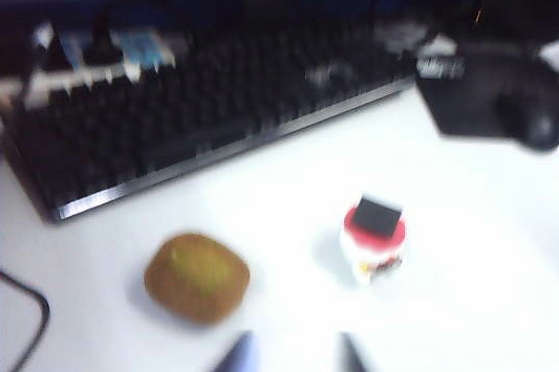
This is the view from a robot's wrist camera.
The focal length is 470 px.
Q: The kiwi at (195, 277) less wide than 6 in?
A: yes
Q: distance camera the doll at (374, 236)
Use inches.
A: The depth is 14.5 in.
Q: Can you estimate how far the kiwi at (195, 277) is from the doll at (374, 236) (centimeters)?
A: Around 13.4 cm, point to point.
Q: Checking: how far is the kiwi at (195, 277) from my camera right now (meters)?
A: 0.318 m.
